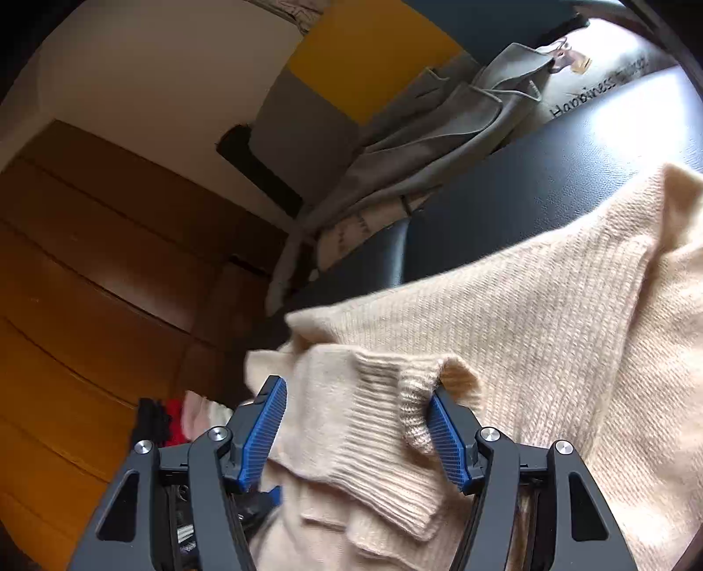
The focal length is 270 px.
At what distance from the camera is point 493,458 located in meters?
0.063

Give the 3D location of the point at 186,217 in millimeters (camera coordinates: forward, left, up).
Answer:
(1116, 813, 421)

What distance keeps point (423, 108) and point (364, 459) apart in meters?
0.702

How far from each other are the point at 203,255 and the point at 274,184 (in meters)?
0.474

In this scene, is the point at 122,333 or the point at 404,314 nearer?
the point at 404,314

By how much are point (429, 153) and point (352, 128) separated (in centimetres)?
40.3

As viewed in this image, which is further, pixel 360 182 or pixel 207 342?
pixel 207 342

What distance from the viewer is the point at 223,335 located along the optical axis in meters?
1.103

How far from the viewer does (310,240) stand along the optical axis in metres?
0.915

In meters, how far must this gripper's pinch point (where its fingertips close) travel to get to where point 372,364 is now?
0.021

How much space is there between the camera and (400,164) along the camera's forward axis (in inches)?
21.15

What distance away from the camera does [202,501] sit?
0.154ft

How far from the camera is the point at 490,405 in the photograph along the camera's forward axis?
4.38 inches

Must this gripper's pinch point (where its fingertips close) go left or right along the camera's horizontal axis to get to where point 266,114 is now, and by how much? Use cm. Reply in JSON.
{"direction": "left", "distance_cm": 29.8}

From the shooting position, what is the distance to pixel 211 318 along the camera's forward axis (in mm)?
1089

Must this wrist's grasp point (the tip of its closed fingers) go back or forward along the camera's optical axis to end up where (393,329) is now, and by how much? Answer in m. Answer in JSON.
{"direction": "forward", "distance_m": 0.039}

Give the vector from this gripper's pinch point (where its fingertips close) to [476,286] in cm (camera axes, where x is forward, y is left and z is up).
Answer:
(0.2, -6.4, 4.5)

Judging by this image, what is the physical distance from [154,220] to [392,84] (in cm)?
116.9

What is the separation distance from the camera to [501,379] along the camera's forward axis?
4.35 inches

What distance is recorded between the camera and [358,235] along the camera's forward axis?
0.645 metres

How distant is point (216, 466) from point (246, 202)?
142.0 centimetres

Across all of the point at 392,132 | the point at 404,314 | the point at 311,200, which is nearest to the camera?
the point at 404,314

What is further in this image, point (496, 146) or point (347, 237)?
point (347, 237)

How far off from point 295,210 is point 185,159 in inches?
26.25

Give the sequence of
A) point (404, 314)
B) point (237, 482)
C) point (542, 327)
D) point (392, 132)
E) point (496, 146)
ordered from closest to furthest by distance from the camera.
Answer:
1. point (237, 482)
2. point (542, 327)
3. point (404, 314)
4. point (496, 146)
5. point (392, 132)

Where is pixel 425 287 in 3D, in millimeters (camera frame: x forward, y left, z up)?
(162, -45, 10)

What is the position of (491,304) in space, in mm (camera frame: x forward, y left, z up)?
(121, -69, -1)
